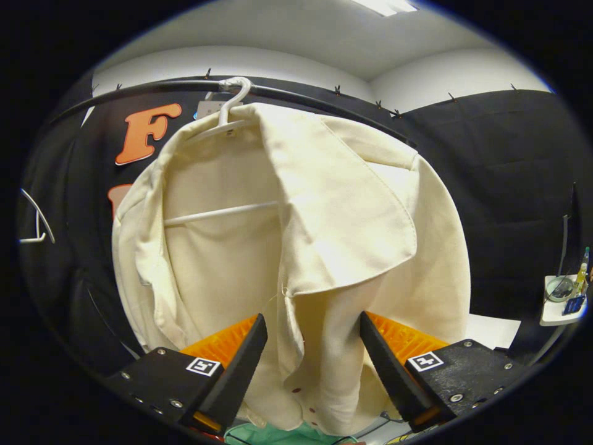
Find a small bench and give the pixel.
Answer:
[557, 308]

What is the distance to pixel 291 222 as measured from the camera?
4.88 inches

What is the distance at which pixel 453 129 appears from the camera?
85.0 centimetres

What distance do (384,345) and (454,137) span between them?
143.4 centimetres

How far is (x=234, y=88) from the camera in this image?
18.7 cm

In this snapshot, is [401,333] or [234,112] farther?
[234,112]

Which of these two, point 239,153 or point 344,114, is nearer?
point 239,153

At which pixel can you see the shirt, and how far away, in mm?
(294,247), 119 mm

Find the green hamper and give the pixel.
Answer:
[269, 432]

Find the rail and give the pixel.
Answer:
(158, 86)

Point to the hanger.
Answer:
(229, 105)

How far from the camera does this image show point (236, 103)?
183 millimetres

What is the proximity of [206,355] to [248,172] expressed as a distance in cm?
18.0

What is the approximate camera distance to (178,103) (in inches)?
25.28

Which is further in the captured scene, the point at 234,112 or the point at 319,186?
the point at 234,112

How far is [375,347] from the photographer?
92 millimetres

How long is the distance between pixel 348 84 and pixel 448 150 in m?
1.543

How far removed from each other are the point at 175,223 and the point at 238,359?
0.168 metres

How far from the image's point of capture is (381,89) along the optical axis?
1671 millimetres

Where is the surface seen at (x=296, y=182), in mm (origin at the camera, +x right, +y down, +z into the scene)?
(0, -31, 131)

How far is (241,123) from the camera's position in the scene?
0.175 meters

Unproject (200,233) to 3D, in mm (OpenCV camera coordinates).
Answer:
(-99, 13, 186)
